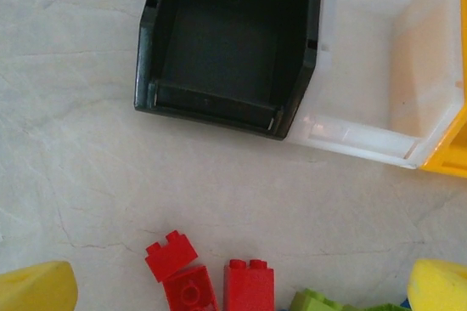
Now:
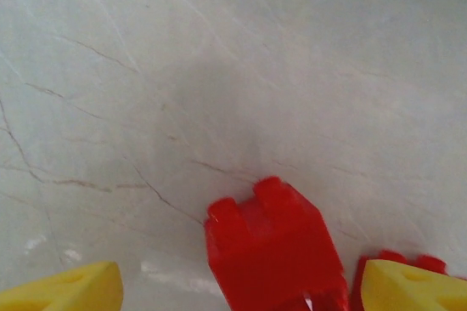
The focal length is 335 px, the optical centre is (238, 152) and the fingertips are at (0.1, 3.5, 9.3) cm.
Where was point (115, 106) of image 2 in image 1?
[106, 211]
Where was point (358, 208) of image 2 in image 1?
[218, 242]
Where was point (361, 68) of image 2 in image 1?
[207, 182]
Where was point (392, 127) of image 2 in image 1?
[226, 203]
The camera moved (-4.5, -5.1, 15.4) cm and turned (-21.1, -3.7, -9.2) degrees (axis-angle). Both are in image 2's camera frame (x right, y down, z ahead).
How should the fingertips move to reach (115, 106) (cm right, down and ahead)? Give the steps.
Same point in image 1: (106, 211)
Lens distortion: small
Corrected for the turn = (106, 211) rotated by (21.1, 3.7, 9.2) degrees = (131, 67)
Shift in y = 67 - 106 = -39 px
Pixels from centre = 67 - 152 = -85 px
Depth = (focal length · move down - pixels from centre · move ahead) / shift = (335 · (-5.1) - (-85) · 15.4) / (-39) = (-1708.5 - (-1309)) / (-39) = -399.5 / (-39) = 10.2 cm
Right of the camera = (x - centre x) · depth / focal length = (115 - 238) · 10.2 / 335 = -3.7 cm
Down from the camera = (y - centre y) · depth / focal length = (106 - 152) · 10.2 / 335 = -1.4 cm
From the fingertips = (right, down, depth) - fingertips = (-3.7, -1.4, 10.2) - (0.1, 3.5, 9.3) = (-3.8, -4.9, 0.9) cm
Would closing now pinch that exact spot? no
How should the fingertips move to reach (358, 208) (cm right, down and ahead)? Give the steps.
Same point in image 1: (218, 242)
Lens distortion: small
Corrected for the turn = (218, 242) rotated by (21.1, 3.7, 9.2) degrees = (236, 114)
Shift in x = 236 - 358 = -122 px
Pixels from centre = 236 - 238 = -2 px
Depth = (focal length · move right - pixels from centre · move ahead) / shift = (335 · (-4.5) - (-2) · 15.4) / (-122) = (-1507.5 - (-30.8)) / (-122) = -1476.7 / (-122) = 12.1 cm
Right of the camera = (x - centre x) · depth / focal length = (358 - 238) · 12.1 / 335 = 4.3 cm
Down from the camera = (y - centre y) · depth / focal length = (208 - 152) · 12.1 / 335 = 2.0 cm
From the fingertips = (right, down, depth) - fingertips = (4.3, 2.0, 12.1) - (0.1, 3.5, 9.3) = (4.2, -1.5, 2.8) cm
Would closing now pinch that exact spot? no
